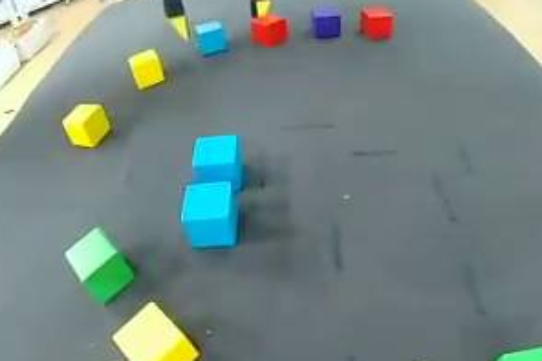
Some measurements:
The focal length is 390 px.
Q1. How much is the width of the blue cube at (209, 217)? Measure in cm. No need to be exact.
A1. 3cm

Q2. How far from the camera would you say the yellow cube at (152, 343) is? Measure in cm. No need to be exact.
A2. 18cm

